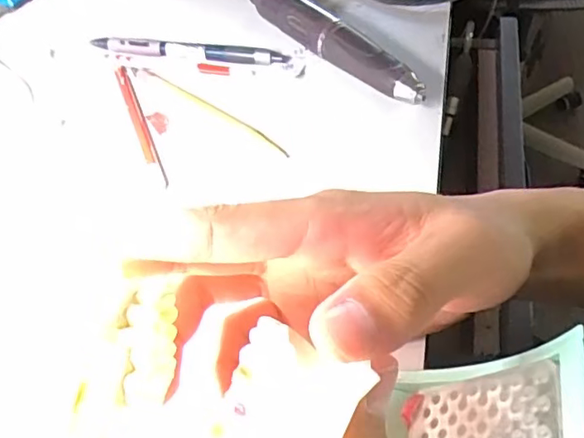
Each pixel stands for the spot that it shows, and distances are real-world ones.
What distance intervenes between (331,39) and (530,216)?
0.187 metres

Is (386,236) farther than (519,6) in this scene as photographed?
No

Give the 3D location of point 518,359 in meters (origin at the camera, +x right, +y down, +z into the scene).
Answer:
(0.075, 0.047, 0.186)

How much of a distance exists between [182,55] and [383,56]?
0.461ft

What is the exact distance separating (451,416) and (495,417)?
20 mm

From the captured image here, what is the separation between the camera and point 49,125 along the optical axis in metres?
0.363

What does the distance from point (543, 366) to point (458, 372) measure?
0.117 feet

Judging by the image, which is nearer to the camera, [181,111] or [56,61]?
[181,111]

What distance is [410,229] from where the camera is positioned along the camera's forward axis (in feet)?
0.593

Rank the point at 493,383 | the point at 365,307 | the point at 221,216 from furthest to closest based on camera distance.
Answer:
the point at 493,383, the point at 221,216, the point at 365,307

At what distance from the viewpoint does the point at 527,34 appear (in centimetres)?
135.8

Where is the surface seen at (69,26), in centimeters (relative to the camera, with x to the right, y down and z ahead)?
(-16.9, -14.6, 42.5)

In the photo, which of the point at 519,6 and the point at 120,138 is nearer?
the point at 120,138

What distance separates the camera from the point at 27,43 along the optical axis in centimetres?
41.8

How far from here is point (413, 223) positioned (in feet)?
0.592

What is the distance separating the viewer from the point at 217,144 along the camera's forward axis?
1.083 feet

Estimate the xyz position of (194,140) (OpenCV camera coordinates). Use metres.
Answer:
(-0.058, -0.046, 0.334)

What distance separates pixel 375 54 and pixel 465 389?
20.9 cm

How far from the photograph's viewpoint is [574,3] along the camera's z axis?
44.96 inches

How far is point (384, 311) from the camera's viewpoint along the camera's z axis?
5.76 inches

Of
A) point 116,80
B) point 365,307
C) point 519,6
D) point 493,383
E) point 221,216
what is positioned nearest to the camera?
point 365,307

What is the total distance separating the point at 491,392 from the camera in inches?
7.35

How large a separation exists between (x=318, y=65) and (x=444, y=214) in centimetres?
21.8
